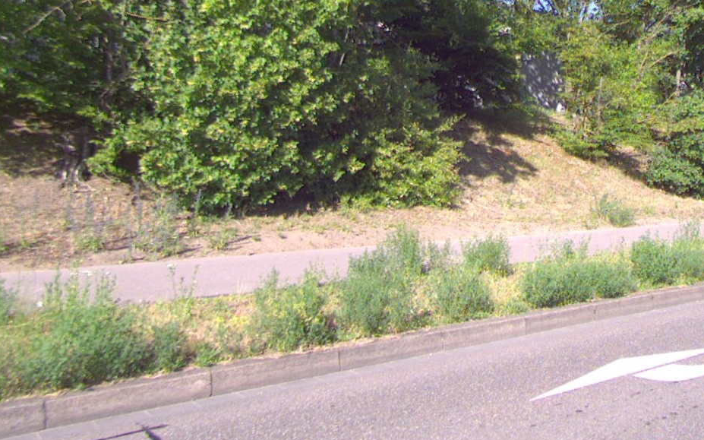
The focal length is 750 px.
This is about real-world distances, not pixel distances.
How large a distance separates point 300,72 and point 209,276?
11.7ft

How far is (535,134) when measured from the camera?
60.6ft

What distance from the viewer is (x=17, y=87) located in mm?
10658

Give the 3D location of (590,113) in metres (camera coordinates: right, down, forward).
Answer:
(5.96, -2.53, 18.15)

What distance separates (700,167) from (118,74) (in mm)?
12941

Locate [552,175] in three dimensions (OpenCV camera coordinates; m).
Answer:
(4.40, -0.93, 16.13)

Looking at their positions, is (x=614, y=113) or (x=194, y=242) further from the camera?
(x=614, y=113)

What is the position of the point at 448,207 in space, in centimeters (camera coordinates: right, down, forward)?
(170, -21, 1315)

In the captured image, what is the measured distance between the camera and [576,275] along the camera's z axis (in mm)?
7483

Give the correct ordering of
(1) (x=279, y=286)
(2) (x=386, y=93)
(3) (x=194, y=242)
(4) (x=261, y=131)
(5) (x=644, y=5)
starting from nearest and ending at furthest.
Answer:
(1) (x=279, y=286), (3) (x=194, y=242), (4) (x=261, y=131), (2) (x=386, y=93), (5) (x=644, y=5)

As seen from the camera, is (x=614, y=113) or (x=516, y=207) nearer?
(x=516, y=207)

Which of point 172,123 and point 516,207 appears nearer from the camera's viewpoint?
point 172,123

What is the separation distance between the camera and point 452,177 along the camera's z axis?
43.4ft

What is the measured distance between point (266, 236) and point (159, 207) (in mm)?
1501

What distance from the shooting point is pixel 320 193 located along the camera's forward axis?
1205 cm

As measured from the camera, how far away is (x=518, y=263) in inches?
369

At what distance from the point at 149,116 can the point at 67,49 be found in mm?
1350

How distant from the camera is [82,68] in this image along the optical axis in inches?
478

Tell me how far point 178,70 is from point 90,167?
182cm

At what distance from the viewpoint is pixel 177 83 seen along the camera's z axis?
10208mm

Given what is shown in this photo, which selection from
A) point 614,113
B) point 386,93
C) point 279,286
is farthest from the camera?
point 614,113

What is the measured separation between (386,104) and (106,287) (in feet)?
22.6

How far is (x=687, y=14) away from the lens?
1720 centimetres
